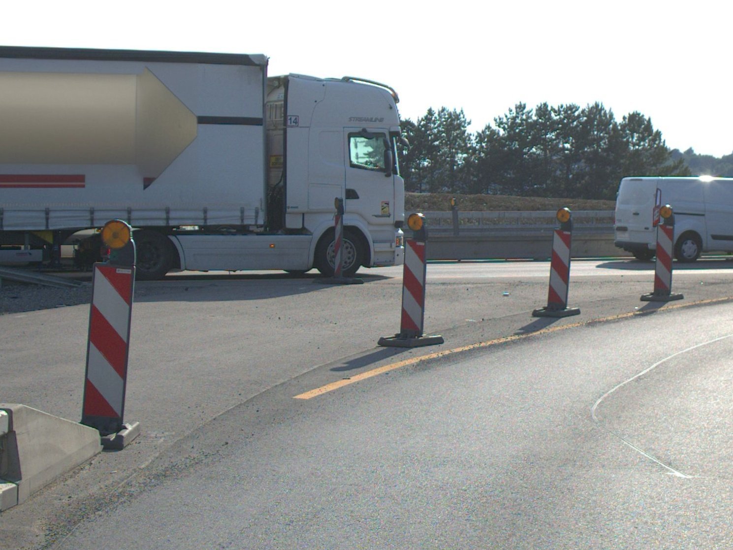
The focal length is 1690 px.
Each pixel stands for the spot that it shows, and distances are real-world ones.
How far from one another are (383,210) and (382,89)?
2238 millimetres

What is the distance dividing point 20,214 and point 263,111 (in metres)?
4.78

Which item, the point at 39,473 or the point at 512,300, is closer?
the point at 39,473

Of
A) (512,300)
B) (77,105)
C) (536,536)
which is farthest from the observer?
(77,105)

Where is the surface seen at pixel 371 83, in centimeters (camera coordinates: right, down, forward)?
(9, -355, 3155)

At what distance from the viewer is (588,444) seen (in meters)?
12.2

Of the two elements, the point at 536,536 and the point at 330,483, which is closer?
the point at 536,536

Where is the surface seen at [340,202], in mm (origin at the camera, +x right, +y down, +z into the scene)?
(-480, -1337, 31234)

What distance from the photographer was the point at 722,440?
12.5m

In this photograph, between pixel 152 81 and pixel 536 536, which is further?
pixel 152 81

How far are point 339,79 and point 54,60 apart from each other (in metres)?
5.52

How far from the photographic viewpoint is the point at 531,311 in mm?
24180

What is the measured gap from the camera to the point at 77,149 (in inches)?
1147

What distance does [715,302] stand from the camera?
26.3 metres

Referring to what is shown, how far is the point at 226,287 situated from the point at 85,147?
3833 millimetres

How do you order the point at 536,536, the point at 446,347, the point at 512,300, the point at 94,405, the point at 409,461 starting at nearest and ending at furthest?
the point at 536,536 < the point at 409,461 < the point at 94,405 < the point at 446,347 < the point at 512,300

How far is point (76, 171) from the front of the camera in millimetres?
29160

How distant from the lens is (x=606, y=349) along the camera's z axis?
756 inches

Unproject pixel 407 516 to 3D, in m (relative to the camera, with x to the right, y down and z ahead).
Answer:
(0.22, 1.29, 9.06)

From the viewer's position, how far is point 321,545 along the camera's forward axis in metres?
8.23

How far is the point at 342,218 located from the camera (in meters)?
31.4

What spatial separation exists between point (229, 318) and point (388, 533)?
13599 mm

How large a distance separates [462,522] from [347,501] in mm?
863
